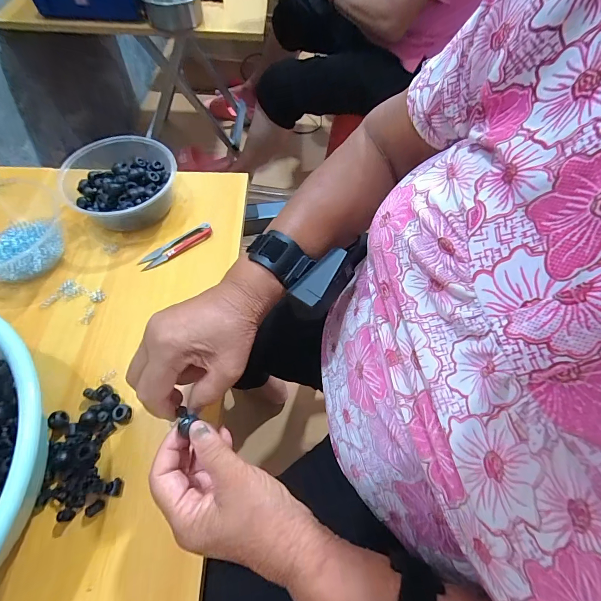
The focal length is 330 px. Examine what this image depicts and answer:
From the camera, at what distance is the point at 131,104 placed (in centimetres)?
127.0

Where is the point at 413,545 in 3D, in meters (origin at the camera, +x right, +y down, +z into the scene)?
(0.089, 0.192, 0.262)

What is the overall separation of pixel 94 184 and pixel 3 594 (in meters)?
0.441

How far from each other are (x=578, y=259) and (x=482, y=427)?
92 mm

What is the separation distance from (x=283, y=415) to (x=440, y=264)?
70.3 centimetres

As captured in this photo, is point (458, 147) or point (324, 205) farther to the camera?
point (324, 205)

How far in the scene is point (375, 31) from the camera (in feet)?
2.606

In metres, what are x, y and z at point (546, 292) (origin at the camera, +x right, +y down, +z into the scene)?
(0.114, -0.004, 0.154)

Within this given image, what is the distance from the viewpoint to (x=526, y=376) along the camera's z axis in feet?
0.504

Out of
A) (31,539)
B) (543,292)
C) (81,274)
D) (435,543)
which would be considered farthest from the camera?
(81,274)

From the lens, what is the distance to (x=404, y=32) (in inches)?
31.11

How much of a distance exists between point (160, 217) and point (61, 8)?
0.619m

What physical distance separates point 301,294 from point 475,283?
0.449 ft

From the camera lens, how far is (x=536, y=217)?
16.0cm

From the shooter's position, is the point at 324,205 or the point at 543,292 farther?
the point at 324,205

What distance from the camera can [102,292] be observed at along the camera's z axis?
40.2cm

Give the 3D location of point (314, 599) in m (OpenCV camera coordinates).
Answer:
(0.008, 0.183, 0.206)

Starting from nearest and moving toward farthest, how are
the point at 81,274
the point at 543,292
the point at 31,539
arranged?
1. the point at 543,292
2. the point at 31,539
3. the point at 81,274

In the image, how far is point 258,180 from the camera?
123.0cm

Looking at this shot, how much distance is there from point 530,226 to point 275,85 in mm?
853

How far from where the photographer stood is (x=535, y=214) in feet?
0.524

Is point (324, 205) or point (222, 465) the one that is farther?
point (324, 205)

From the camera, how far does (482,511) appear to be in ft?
0.533
